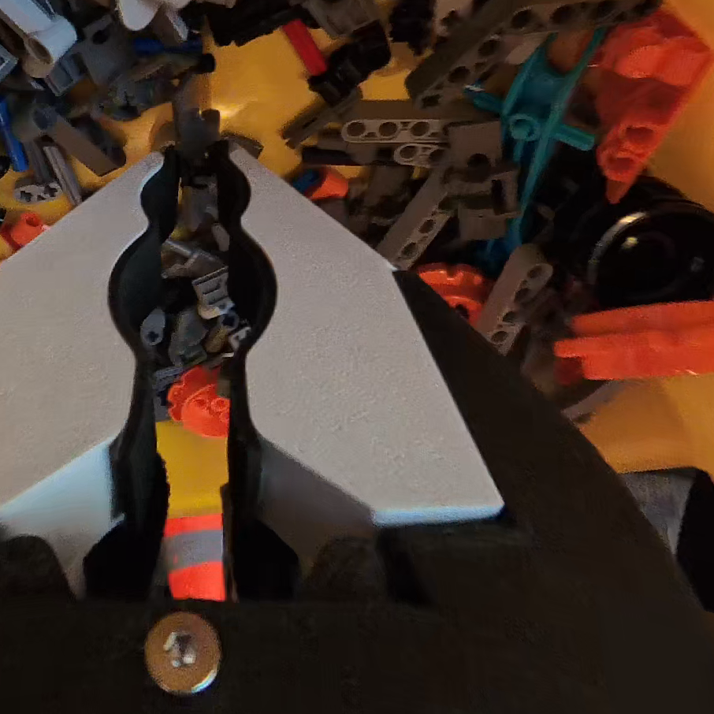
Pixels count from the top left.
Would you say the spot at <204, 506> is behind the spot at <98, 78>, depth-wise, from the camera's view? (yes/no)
yes
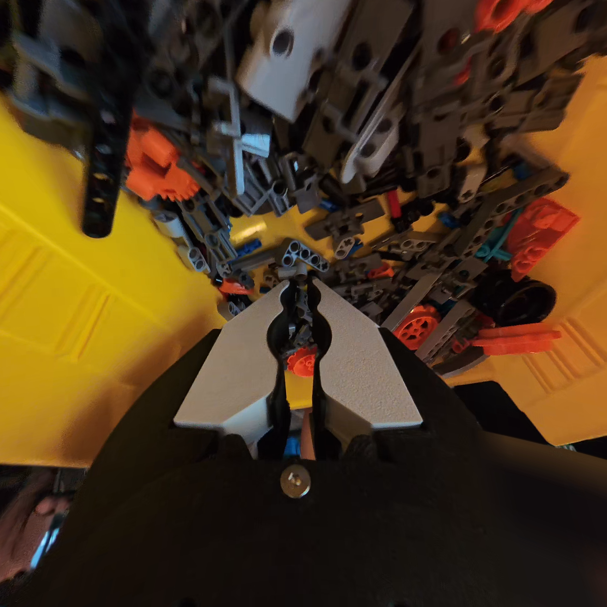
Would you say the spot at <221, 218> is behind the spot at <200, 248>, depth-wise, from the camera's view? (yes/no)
no
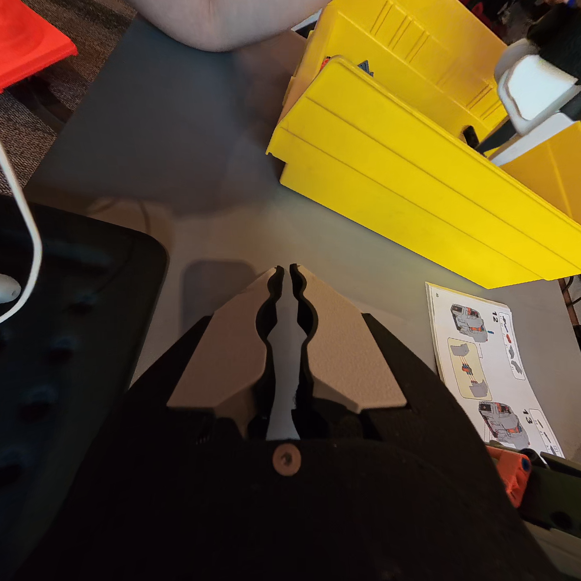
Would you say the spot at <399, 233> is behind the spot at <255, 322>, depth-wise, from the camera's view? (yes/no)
yes
